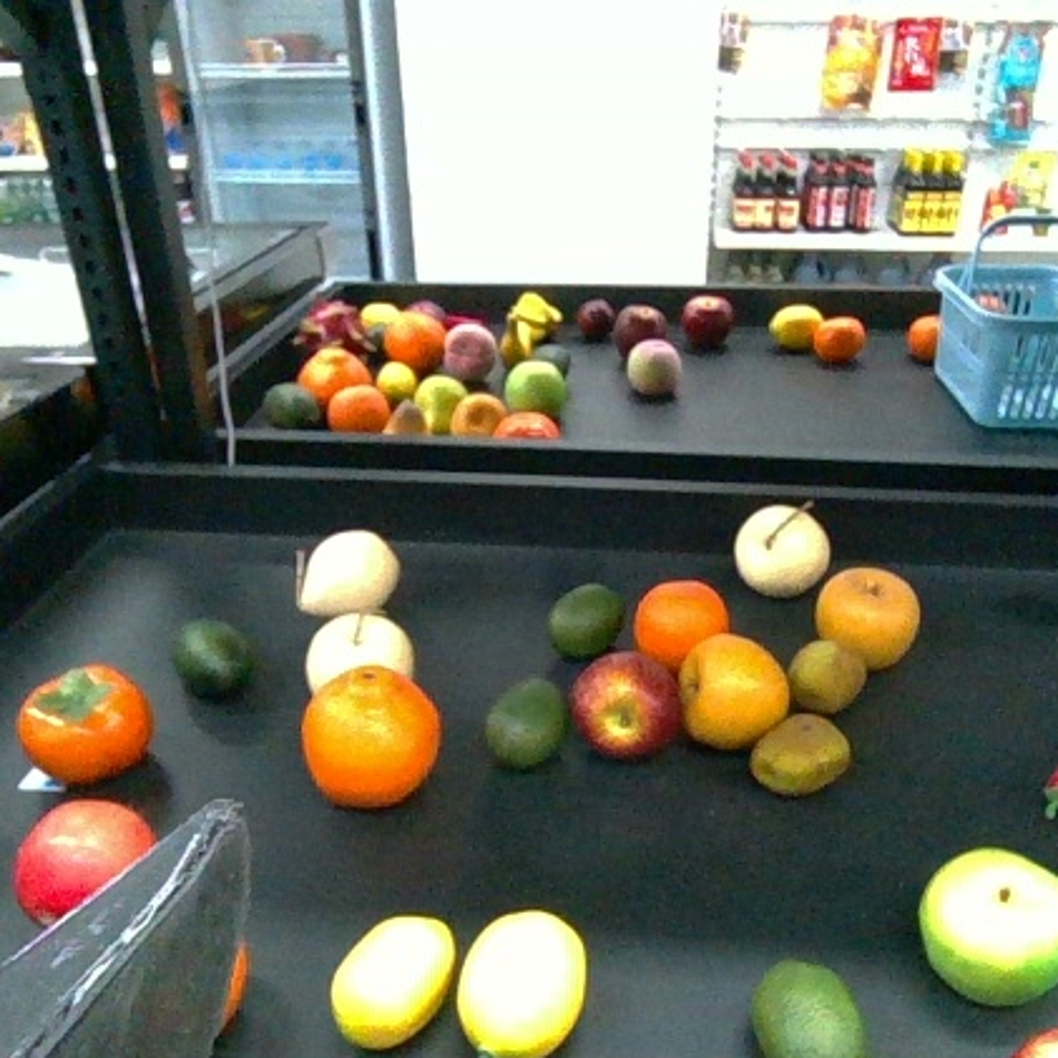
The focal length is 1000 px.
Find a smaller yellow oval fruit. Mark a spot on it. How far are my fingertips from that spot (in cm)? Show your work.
Where the fingertips would meet: at (644, 840), depth: about 10.0 cm
Smaller yellow oval fruit: at (393, 981), depth: about 54.3 cm
Forward = object depth - fingertip depth = 54.3 - 10.0 = 44.3 cm
Right of the fingertips: about -10.2 cm
Down from the fingertips: about 17.6 cm
Total distance = sqrt(forward^2 + right^2 + down^2) = sqrt(44.3^2 + (-10.2)^2 + 17.6^2) = 48.7 cm
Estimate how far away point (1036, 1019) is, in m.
0.556
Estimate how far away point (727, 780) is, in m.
0.739
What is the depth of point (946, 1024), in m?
0.558
